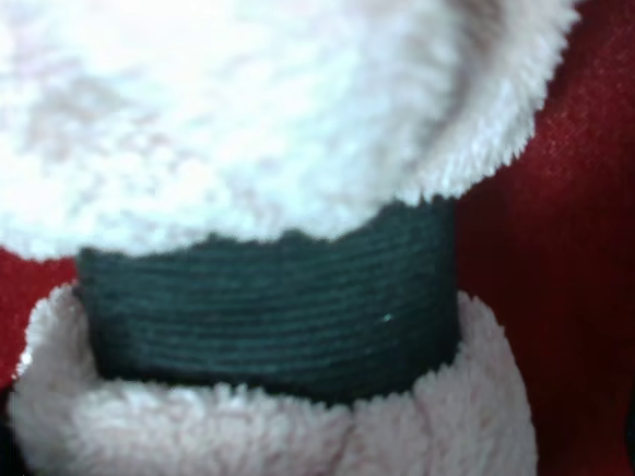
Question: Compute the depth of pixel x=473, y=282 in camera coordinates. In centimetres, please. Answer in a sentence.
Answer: The range from the camera to pixel x=473, y=282 is 13.9 centimetres.

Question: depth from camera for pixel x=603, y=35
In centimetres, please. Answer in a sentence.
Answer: The depth of pixel x=603, y=35 is 12.7 centimetres.

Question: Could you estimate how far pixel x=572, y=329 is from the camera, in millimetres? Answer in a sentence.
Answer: Pixel x=572, y=329 is at a depth of 138 millimetres.

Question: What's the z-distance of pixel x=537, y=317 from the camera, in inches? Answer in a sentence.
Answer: From the viewpoint of this photo, pixel x=537, y=317 is 5.4 inches away.

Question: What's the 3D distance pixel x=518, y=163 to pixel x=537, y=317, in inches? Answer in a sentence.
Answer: Between pixel x=518, y=163 and pixel x=537, y=317, the distance is 1.3 inches.

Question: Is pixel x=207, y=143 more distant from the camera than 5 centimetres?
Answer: Yes.

